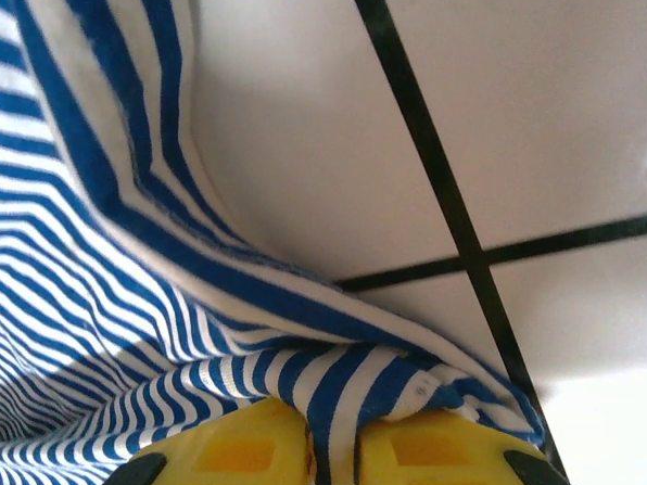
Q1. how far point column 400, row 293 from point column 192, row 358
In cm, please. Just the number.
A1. 5.7

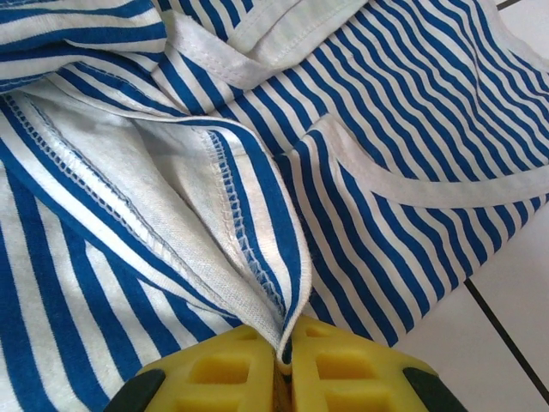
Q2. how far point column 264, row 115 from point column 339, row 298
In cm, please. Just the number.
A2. 8.1

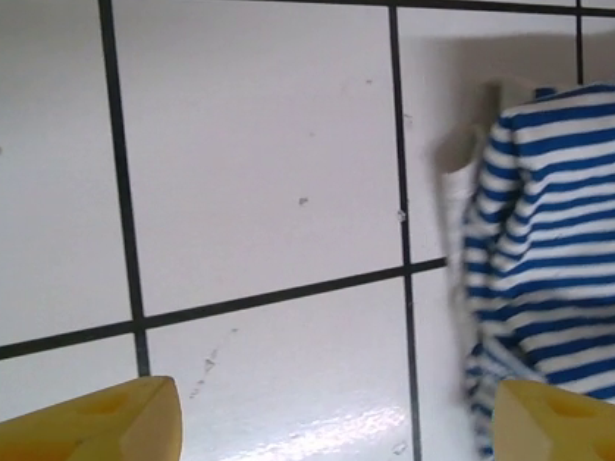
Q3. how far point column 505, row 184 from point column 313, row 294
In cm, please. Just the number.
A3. 8.5

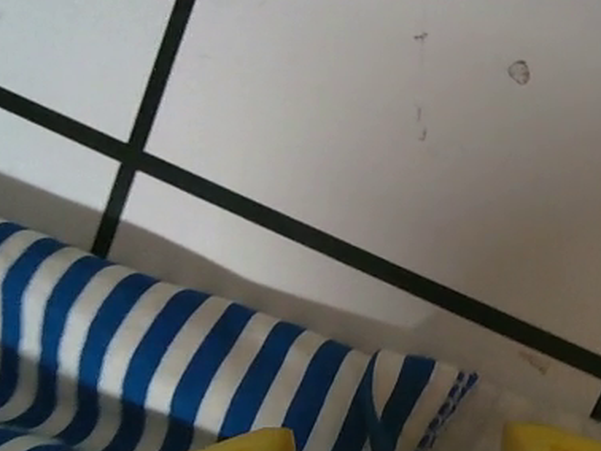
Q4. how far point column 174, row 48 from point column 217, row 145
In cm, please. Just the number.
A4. 2.0

